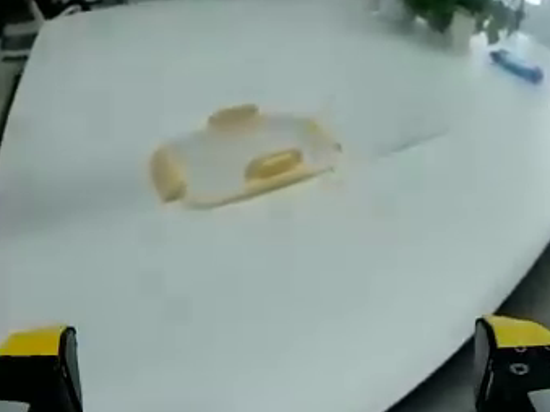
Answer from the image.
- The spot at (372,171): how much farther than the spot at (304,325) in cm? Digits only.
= 13.4
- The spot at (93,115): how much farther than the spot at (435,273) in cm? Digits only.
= 13.1
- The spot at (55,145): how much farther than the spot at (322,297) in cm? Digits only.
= 10.0
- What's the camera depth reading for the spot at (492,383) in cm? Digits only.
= 6.9
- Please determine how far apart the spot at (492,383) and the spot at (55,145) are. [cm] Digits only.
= 45.0
